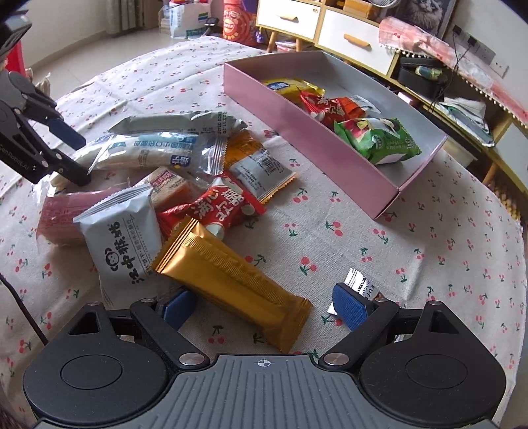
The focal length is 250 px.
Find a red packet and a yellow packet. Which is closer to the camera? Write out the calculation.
Red packet: pixel (226, 203), depth ≈ 17.2 cm
Yellow packet: pixel (193, 256), depth ≈ 13.0 cm
Depths: 13.0 < 17.2
Closer: yellow packet
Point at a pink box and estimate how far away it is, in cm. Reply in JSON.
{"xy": [373, 186], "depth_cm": 19.6}
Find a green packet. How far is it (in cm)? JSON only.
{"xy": [382, 140], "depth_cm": 21.2}
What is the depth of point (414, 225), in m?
0.219
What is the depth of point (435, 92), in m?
0.705
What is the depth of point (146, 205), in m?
0.148
